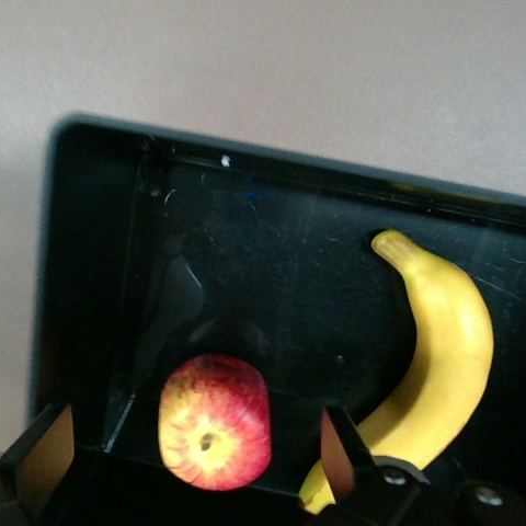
If a tool sweeps the banana @ [439, 363] leftward in the camera image, does the banana @ [439, 363] get closer to the red apple @ [212, 421]?
Options: yes | no
yes
For the banana @ [439, 363] to have a larger x coordinate than the red apple @ [212, 421], which way must the x-axis increase across the image: right or left?
Options: right | left
right
